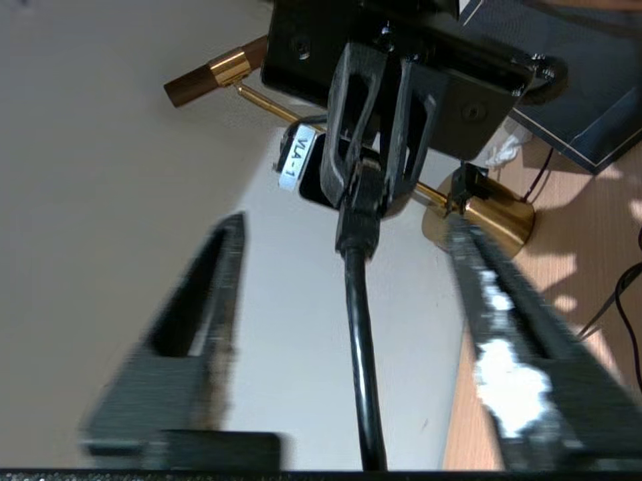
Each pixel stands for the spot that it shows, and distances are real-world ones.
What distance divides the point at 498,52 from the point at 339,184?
0.095 m

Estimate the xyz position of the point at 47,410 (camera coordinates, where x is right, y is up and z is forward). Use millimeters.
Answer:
(-273, -170, 419)

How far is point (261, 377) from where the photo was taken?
51.5 centimetres

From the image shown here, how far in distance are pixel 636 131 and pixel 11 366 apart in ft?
2.373

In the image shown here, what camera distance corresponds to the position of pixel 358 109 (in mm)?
154

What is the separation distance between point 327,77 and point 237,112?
0.494 meters

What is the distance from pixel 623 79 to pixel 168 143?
1.797 feet

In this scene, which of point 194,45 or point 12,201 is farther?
point 194,45

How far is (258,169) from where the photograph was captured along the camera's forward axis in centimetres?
63.1

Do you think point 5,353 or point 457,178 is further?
point 457,178

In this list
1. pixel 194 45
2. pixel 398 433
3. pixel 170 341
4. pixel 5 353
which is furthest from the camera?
pixel 194 45

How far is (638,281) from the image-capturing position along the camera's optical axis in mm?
428

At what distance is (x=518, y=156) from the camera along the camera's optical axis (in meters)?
0.728

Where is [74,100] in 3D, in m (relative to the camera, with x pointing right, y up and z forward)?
(-0.324, 0.184, 0.560)

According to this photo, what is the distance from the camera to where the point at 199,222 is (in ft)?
1.844

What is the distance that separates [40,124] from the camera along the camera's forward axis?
529mm

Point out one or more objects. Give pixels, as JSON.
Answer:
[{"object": "black ethernet cable", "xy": [360, 347]}]

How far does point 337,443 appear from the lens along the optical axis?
52.1cm
